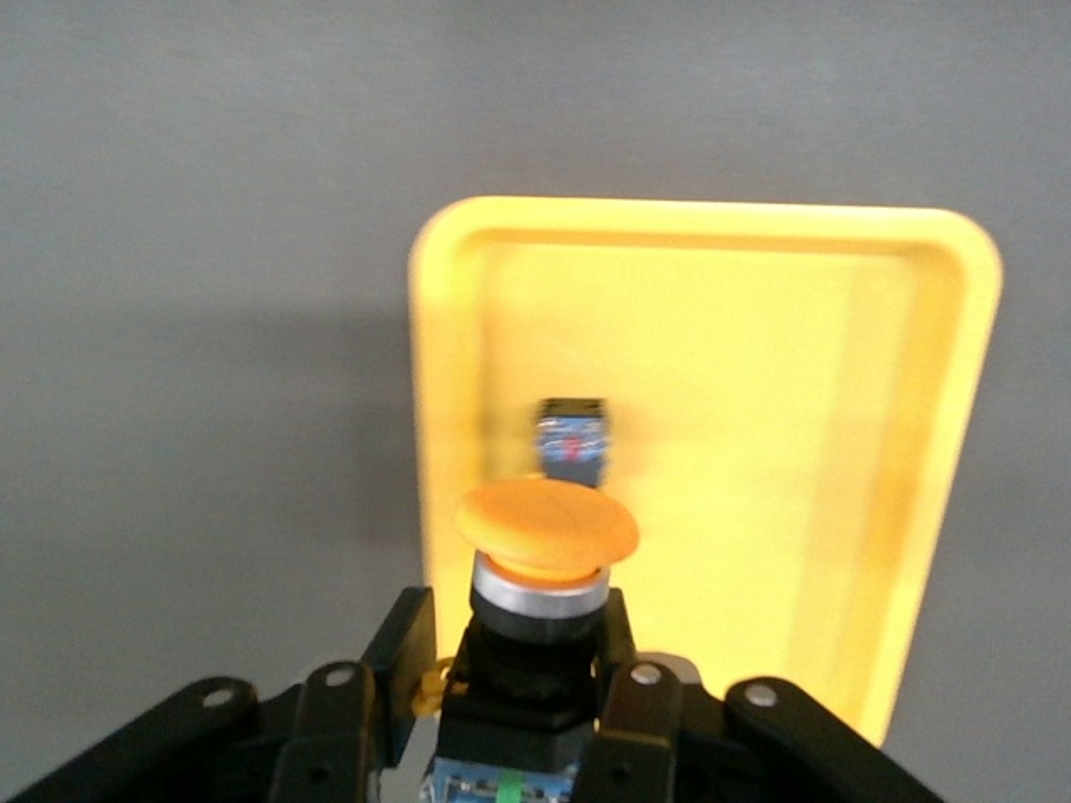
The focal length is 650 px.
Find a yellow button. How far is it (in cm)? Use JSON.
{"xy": [556, 531], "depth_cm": 12.9}
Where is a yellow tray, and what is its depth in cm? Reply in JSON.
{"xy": [782, 355], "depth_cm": 33.3}
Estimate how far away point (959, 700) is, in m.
0.40
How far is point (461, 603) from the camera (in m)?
0.38
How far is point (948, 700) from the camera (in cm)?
39.7
